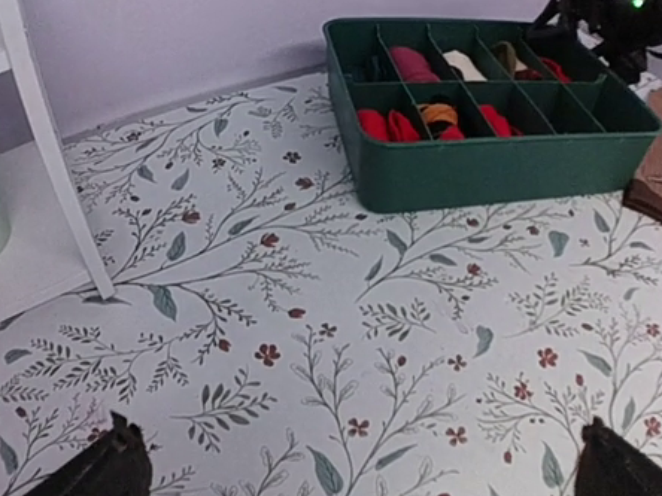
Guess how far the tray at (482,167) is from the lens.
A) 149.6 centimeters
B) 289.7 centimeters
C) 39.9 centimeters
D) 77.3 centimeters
C)

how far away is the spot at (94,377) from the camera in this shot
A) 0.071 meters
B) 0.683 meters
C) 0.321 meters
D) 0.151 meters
C)

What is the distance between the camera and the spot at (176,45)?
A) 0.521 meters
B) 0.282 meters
A)

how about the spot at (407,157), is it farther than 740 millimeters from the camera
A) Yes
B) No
B)

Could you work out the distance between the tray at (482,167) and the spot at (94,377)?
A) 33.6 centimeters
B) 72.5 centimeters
A)

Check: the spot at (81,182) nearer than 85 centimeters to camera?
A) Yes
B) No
A)

